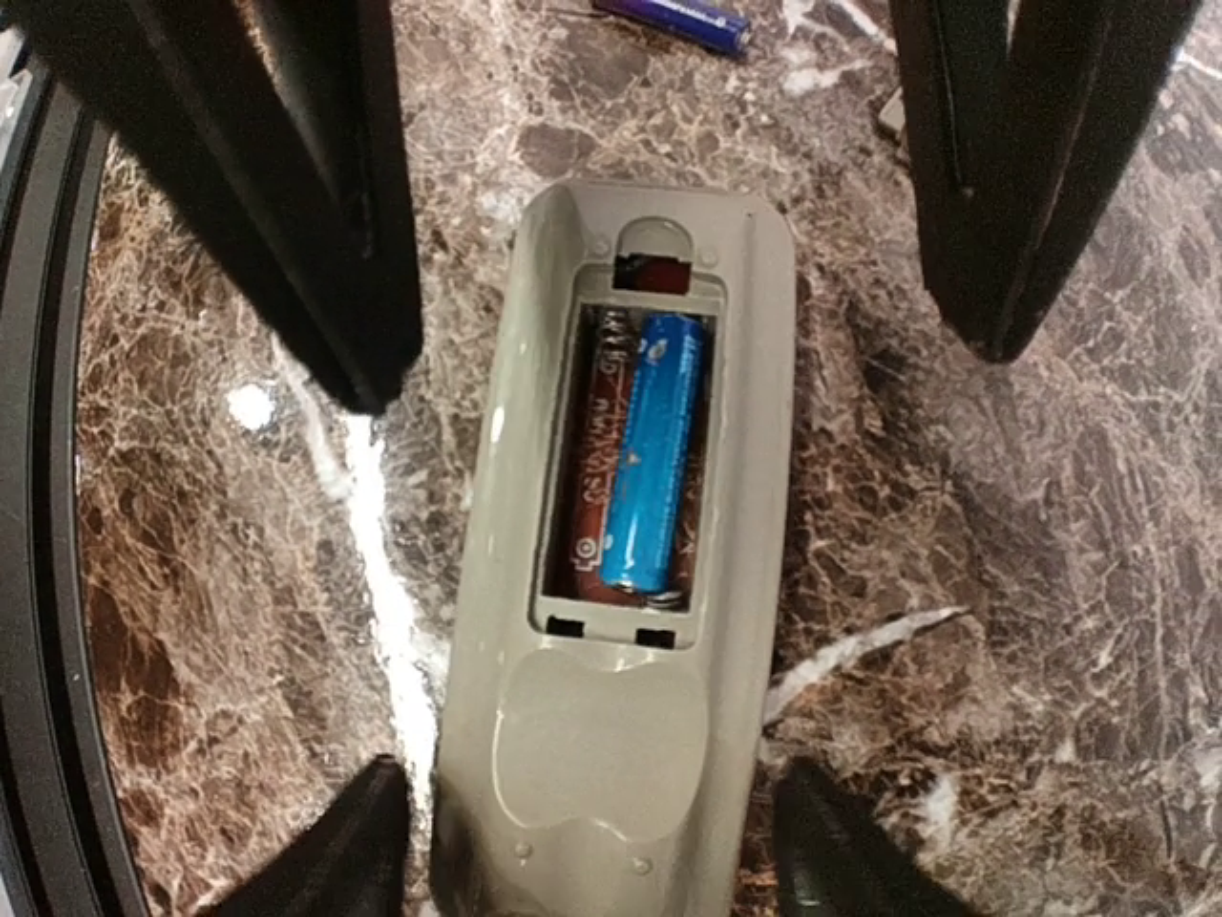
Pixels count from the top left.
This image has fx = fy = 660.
What is the real-world size of the blue battery at pixel (638, 535) at its longest?
=> approx. 42 millimetres
